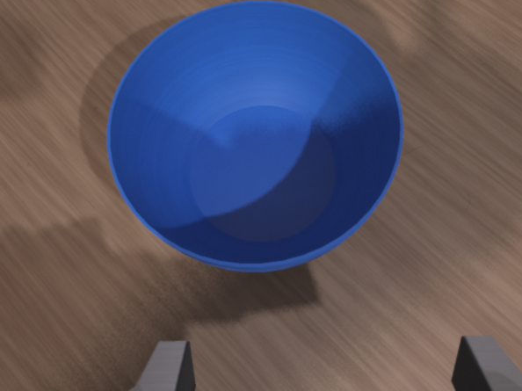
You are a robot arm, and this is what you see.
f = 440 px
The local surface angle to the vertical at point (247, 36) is 9°.
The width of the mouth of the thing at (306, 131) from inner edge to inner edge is 104mm.
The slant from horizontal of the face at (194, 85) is 66°.
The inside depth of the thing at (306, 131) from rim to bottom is 51mm.
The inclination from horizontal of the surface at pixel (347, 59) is 83°.
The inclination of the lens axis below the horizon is 72°.
